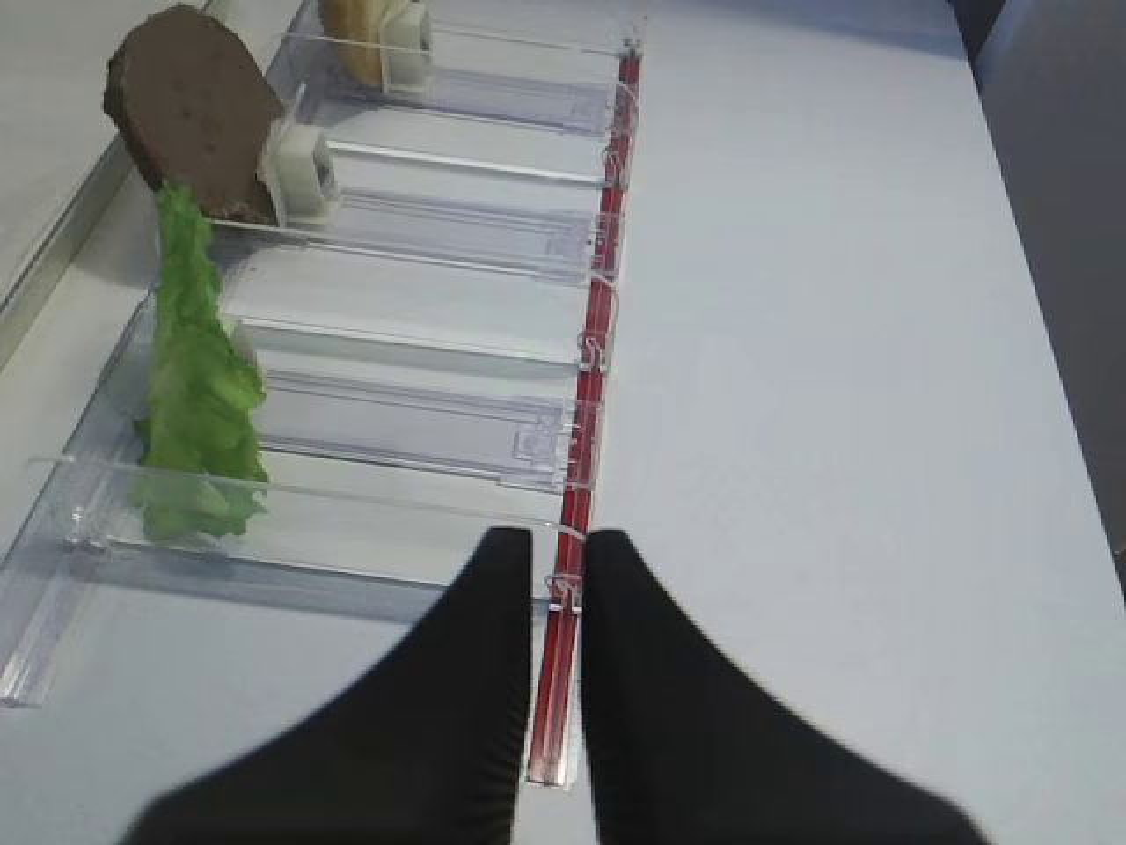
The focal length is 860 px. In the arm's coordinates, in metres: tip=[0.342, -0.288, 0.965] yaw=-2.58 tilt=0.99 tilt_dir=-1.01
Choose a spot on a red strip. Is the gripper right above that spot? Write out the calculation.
Red strip: at (590, 379)
Where the gripper would land: (562, 798)
Gap right in the image ≈ 0.012 m
Gap up in the image ≈ 0.159 m
Image right, in the arm's axes = (cos(yaw), sin(yaw)) = (cos(-2.58), sin(-2.58)) = (-0.846, -0.533)
Image up, in the arm's axes = (-sin(yaw), cos(yaw)) = (0.533, -0.846)
Move = gap right × image right + gap up × image up = 0.012 × (-0.846, -0.533) + 0.159 × (0.533, -0.846) = (0.075, -0.141) m
Goal = tip + move = (0.342, -0.288) + (0.075, -0.141) = (0.417, -0.429) m
Distance to move = √(0.075² + (-0.141)²) = 0.160 m
Lined up (within 0.02 m)? 0.160 ≥ 0.02, so no
